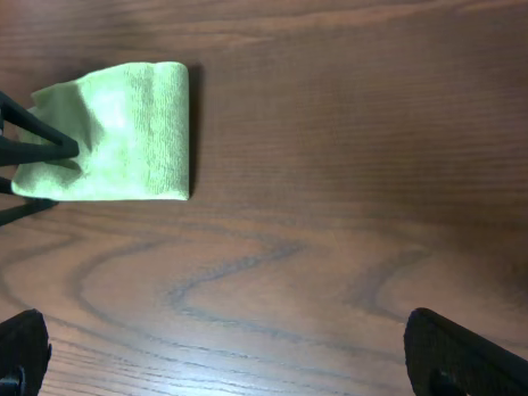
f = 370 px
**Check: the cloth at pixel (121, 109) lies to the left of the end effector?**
yes

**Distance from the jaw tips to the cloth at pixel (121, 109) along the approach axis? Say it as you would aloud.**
twenty-three centimetres

